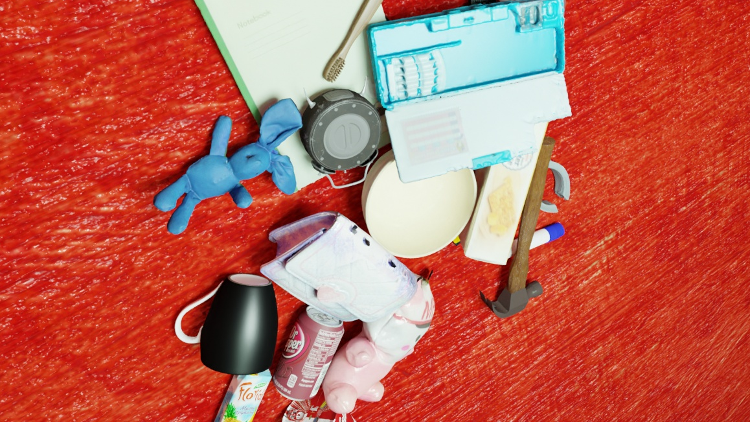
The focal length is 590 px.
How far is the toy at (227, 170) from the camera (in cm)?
63.7
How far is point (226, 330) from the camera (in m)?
0.658
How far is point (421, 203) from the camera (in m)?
0.718
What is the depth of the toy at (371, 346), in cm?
81.3
